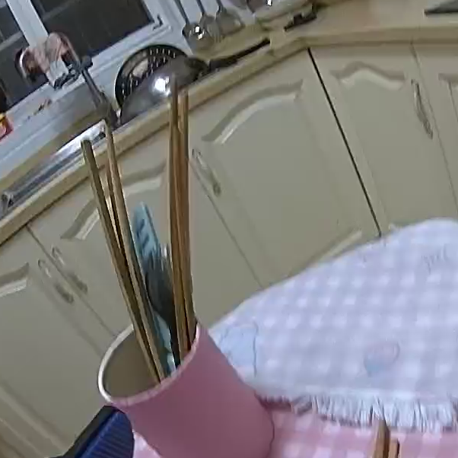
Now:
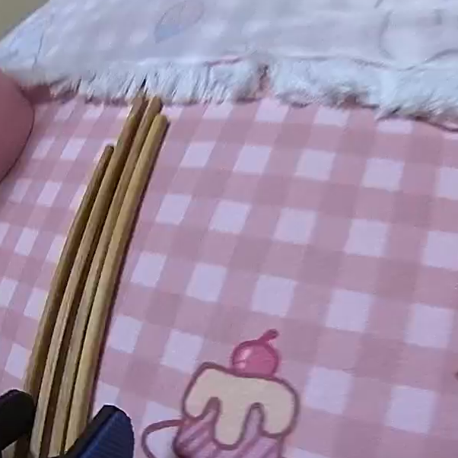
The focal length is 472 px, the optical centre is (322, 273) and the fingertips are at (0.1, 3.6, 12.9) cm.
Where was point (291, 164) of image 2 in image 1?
out of view
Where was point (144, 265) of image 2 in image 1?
out of view
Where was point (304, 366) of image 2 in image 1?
out of view
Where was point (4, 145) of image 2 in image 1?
[258, 445]
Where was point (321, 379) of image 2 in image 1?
out of view
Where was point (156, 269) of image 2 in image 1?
out of view
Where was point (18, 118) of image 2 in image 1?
[264, 424]
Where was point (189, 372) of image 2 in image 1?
out of view
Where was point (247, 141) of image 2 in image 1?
out of view
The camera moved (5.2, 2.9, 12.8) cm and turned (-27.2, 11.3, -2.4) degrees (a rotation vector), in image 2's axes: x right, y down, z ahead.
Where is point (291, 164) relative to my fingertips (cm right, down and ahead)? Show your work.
Same point in image 1: out of view, so can't triangulate
Depth ≈ 16.3 cm
Right of the camera = (x − centre x) × depth ÷ focal length = (291 − 322) × 16.3 ÷ 472 = -1.1 cm
Down from the camera = (y − centre y) × depth ÷ focal length = (164 − 273) × 16.3 ÷ 472 = -3.8 cm
From the fingertips = (right, down, depth) − fingertips = (-1.1, -3.8, 16.3) − (0.1, 3.6, 12.9) = (-1.2, -7.4, 3.4) cm
Would the fingertips close on that exact spot? no
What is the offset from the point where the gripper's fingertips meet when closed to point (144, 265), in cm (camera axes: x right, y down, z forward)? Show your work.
Same point in image 1: out of view, so can't triangulate
Depth ≈ 15.8 cm
Right of the camera ≈ -6.3 cm
Down from the camera ≈ -0.3 cm
From the fingertips = (right, down, depth) − fingertips = (-6.3, -0.3, 15.8) − (0.1, 3.6, 12.9) = (-6.4, -3.9, 2.9) cm
Would the fingertips close on that exact spot? no
